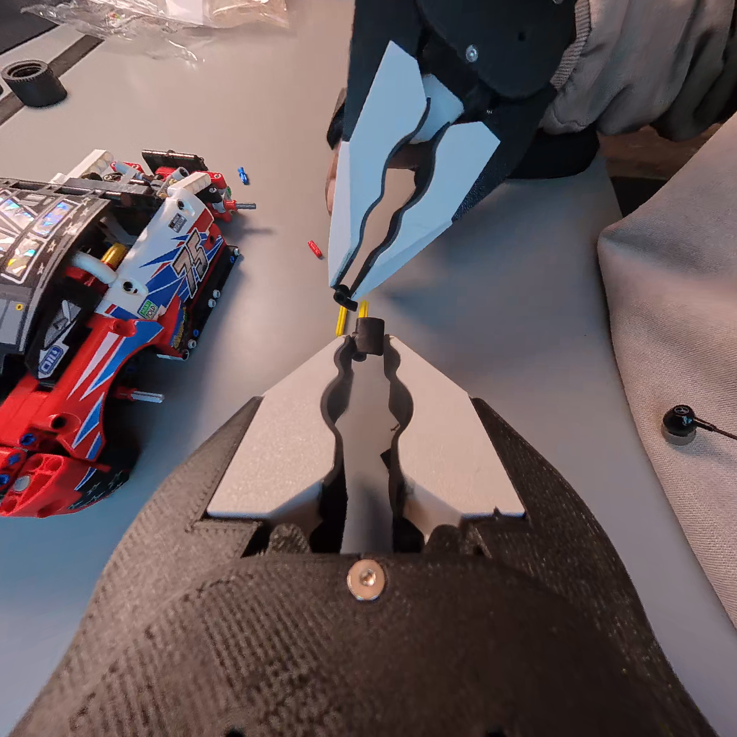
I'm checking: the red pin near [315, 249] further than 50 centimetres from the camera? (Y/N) N
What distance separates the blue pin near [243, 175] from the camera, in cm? Around 26.5 centimetres.
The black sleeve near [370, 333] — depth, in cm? That's 15.2 centimetres.
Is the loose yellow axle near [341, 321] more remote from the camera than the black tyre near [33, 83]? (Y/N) N
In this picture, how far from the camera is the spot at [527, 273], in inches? About 8.9 inches from the camera.
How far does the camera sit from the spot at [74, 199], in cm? The spot at [74, 199] sits about 15.2 centimetres away.
